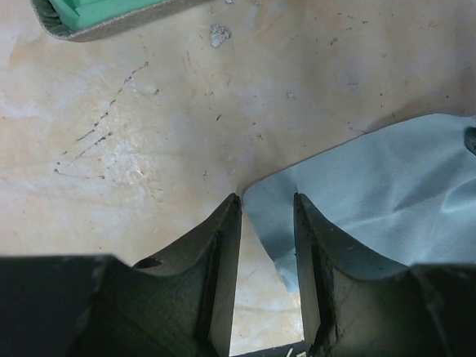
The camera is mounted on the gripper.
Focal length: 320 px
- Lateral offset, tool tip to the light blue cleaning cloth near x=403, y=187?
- 6cm to the right
